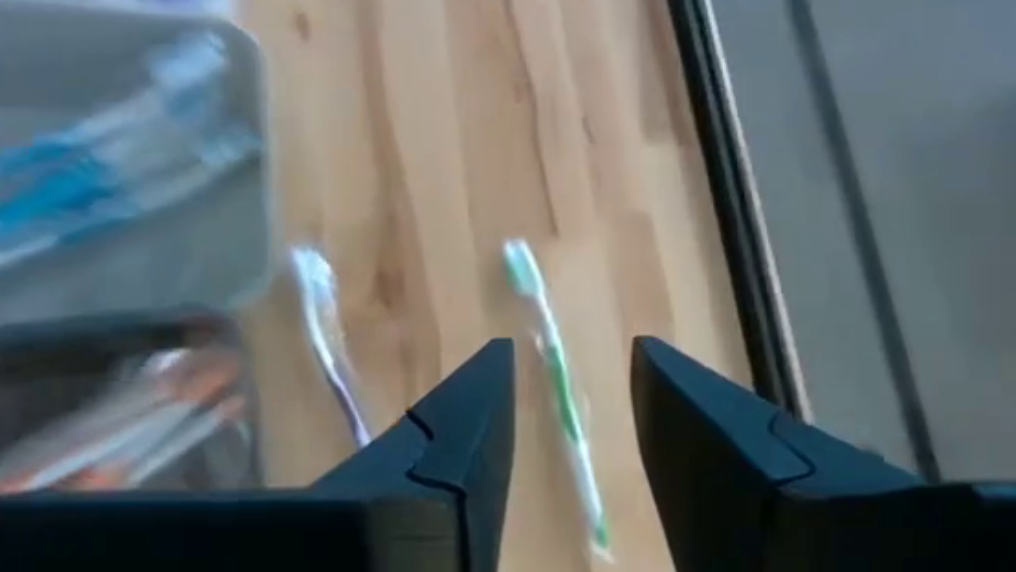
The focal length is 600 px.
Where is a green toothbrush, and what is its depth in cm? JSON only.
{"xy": [525, 277], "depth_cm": 36.7}
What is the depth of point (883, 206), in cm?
170.9
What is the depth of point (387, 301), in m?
0.349
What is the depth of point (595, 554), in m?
0.350
